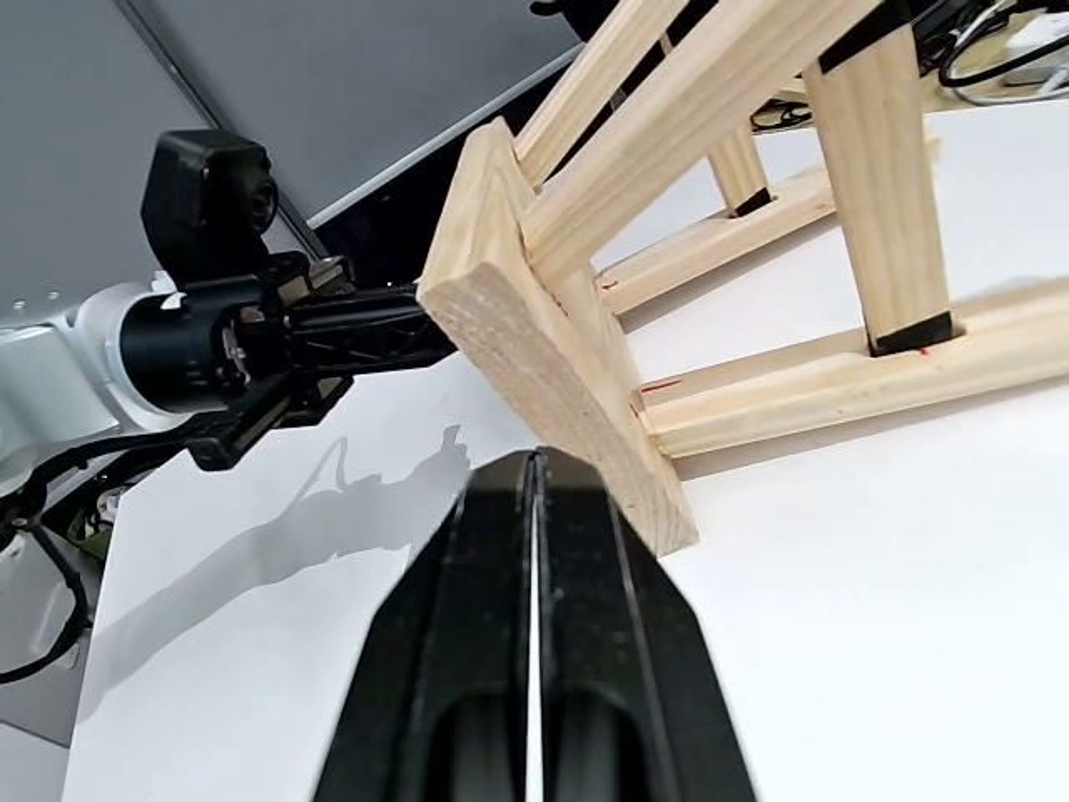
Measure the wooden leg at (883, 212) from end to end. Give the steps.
Actual span ~ 10.2 cm
Edges: (857, 54), (907, 349)
Span in pixels = sqrt((907 - 857)**2 + (349 - 54)**2) = 299 px
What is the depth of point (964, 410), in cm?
19.5
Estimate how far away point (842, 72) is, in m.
0.14
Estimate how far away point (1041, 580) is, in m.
0.15
